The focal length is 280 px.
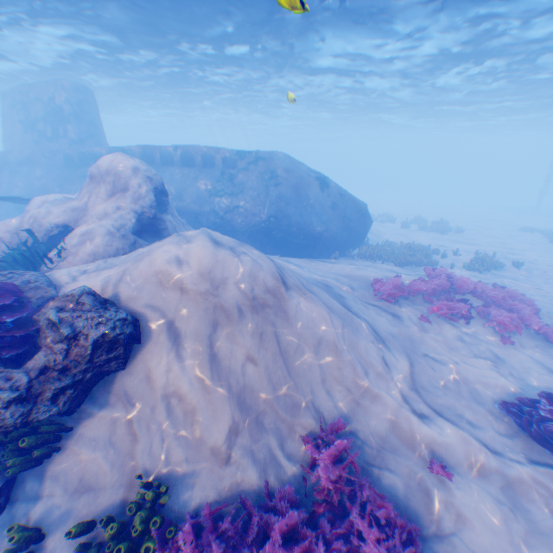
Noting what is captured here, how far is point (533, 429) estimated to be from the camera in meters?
6.11

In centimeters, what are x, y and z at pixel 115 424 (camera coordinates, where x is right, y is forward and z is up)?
(-295, 506, -271)

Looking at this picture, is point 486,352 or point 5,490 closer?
point 5,490

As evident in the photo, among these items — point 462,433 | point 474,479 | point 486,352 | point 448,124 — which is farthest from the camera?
point 448,124

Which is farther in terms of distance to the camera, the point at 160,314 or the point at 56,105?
the point at 56,105

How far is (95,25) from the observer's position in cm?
1540

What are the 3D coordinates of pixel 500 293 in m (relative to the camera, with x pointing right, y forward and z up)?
(8.93, 11.02, -0.67)

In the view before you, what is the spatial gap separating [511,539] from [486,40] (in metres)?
22.6

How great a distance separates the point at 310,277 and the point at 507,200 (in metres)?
70.4

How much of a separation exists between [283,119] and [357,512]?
5013 cm

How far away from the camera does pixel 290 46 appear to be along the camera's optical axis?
1734 cm

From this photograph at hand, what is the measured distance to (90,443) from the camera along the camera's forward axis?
4.98 meters

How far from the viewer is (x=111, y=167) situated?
10.9 m

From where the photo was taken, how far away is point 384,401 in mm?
6688

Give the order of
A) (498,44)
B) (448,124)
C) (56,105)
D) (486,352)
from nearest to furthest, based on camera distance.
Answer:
(486,352) < (498,44) < (56,105) < (448,124)

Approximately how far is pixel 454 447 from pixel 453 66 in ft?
82.6

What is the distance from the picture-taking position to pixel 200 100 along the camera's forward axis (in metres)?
33.2

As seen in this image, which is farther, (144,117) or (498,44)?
(144,117)

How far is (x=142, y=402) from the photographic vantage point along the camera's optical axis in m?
5.16

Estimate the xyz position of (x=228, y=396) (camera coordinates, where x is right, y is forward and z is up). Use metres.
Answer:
(-0.93, 5.38, -2.33)

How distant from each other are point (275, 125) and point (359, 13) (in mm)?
42160

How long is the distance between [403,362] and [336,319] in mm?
2389

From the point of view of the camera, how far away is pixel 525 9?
1270cm
